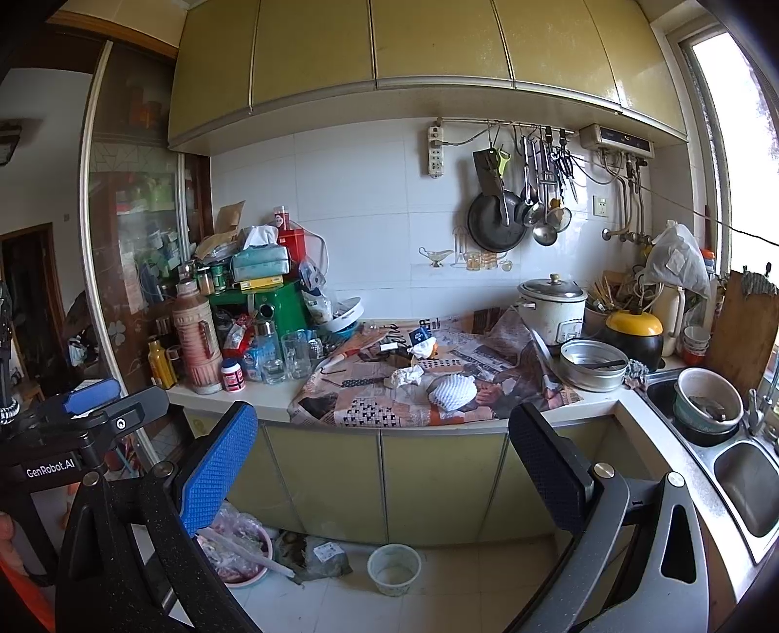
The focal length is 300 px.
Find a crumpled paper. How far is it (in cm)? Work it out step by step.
Location: (406, 376)
Edge pixels: (389, 378), (423, 374)
Apparent span = sqrt((423 - 389)^2 + (378 - 374)^2) = 34 px
Actual span: about 9.2 cm
Depth = focal length * actual span / apparent span = 300 * 9.2 / 34 = 81.2 cm
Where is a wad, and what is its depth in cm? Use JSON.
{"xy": [423, 348], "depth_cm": 86.4}
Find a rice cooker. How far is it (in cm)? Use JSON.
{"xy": [551, 311], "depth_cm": 79.3}
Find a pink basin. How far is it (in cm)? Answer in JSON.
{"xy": [238, 554], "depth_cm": 71.6}
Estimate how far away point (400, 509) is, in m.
0.81
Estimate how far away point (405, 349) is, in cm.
86.0
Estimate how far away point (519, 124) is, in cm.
81.4
